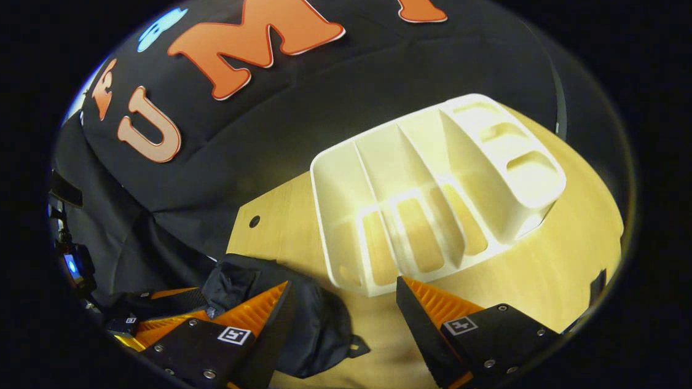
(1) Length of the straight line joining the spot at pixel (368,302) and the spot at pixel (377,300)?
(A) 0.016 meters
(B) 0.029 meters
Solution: A
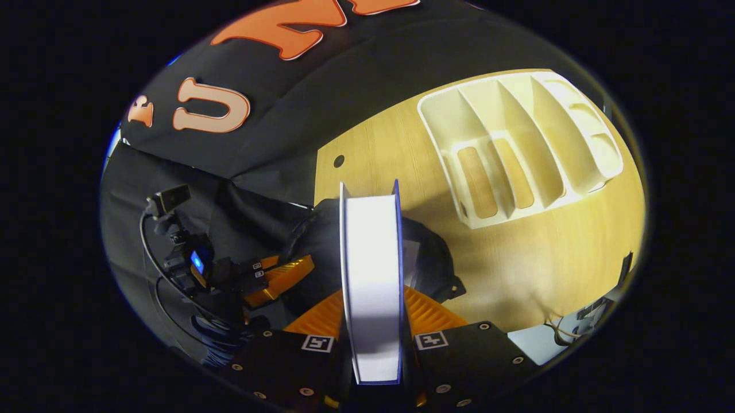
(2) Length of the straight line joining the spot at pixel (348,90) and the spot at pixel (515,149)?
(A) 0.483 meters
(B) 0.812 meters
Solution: A
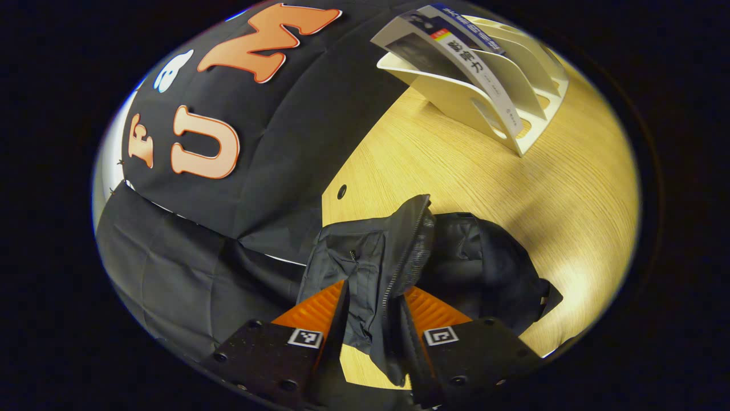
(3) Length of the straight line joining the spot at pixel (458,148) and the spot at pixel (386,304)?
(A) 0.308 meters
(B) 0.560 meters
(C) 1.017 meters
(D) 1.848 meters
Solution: A
